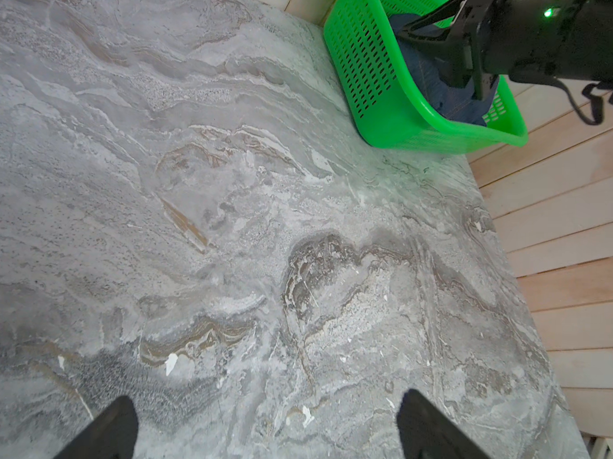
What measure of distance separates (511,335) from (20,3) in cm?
68.5

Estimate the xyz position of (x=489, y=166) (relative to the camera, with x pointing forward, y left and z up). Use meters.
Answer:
(0.694, -0.377, 0.123)

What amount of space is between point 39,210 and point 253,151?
18.1 centimetres

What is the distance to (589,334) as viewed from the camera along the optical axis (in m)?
0.608

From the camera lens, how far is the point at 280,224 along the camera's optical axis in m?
0.287

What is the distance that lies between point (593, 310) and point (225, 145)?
695 millimetres

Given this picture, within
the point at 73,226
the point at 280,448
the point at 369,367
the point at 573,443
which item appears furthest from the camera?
the point at 573,443

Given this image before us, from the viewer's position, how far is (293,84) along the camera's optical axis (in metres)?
0.370

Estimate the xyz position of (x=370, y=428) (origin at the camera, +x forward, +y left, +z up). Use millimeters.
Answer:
(277, -55, -169)

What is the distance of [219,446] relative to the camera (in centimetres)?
19.2

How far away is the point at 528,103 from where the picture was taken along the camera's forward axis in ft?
2.101

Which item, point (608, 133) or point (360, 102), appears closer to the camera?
point (360, 102)

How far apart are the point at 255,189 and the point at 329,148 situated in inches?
5.19

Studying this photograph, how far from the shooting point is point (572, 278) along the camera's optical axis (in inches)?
24.38

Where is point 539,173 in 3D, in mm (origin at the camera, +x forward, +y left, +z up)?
(640, -435, 97)

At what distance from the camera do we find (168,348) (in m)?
0.191

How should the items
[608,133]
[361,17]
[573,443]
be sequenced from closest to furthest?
[361,17]
[573,443]
[608,133]

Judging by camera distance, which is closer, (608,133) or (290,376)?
(290,376)

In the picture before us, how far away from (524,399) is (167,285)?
1.719 feet

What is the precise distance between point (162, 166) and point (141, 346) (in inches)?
5.06

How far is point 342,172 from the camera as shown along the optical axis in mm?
373

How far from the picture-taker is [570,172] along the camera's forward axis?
2.005ft

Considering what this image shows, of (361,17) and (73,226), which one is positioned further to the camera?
(361,17)
